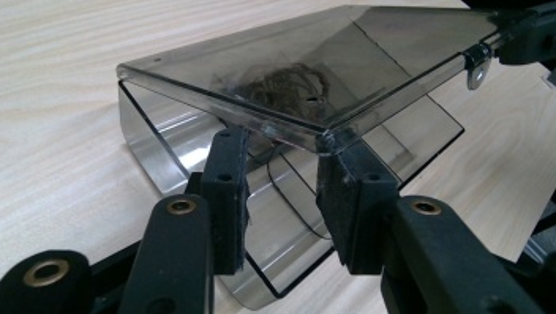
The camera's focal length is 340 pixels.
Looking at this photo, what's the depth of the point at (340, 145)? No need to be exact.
9 cm.
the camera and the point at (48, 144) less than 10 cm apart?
No.
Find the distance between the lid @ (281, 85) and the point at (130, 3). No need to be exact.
19 cm.
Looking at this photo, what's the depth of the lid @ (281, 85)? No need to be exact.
14 cm.
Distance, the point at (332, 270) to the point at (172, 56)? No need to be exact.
15 cm.
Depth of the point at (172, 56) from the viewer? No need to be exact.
18 cm.
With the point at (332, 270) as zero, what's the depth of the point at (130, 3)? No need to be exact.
6 cm.
